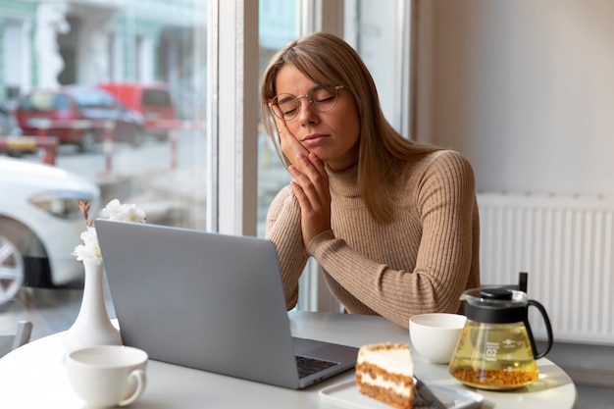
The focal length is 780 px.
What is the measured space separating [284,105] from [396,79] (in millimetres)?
1939

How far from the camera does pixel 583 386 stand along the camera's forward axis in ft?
10.4

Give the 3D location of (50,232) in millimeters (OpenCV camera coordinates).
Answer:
(-489, 54, 1494)

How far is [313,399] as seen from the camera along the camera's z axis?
38.7 inches

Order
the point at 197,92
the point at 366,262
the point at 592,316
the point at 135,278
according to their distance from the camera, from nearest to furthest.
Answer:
1. the point at 135,278
2. the point at 366,262
3. the point at 197,92
4. the point at 592,316

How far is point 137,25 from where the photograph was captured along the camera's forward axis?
1.68m

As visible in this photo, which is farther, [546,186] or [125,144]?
[546,186]

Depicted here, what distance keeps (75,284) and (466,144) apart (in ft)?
7.77

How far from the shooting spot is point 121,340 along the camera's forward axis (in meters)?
1.16

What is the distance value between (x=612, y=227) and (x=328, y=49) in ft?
6.91

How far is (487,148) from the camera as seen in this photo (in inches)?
139

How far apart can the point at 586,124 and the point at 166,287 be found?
2724mm

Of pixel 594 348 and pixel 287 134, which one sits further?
pixel 594 348

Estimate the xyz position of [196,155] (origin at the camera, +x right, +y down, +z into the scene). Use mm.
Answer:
(-271, -120, 1925)

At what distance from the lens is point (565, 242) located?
10.9 feet

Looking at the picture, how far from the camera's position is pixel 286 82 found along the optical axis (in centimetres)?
157

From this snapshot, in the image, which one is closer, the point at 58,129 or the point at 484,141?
the point at 58,129

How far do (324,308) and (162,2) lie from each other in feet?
3.91

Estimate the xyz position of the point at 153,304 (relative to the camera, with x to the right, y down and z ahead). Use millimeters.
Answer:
(-213, 139, 1090)

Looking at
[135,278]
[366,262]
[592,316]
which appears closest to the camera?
[135,278]

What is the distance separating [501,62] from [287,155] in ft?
6.85

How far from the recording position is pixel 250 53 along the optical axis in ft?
6.09

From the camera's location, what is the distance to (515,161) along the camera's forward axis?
3.48 meters
